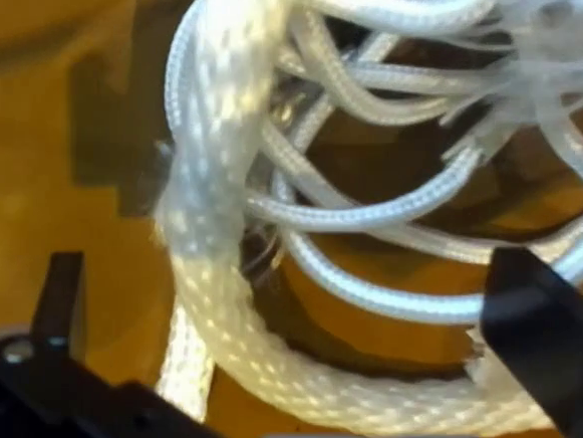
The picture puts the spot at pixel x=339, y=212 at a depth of 18.4 cm.
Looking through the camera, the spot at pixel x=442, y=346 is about 22.6 cm away.
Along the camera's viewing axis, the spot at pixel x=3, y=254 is 20.4 cm out.
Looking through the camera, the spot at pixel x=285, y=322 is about 22.1 cm away.
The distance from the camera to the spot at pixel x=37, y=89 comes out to 18.3 cm.
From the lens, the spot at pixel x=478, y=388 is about 21.9 cm away.
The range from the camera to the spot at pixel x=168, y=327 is 21.9 cm.
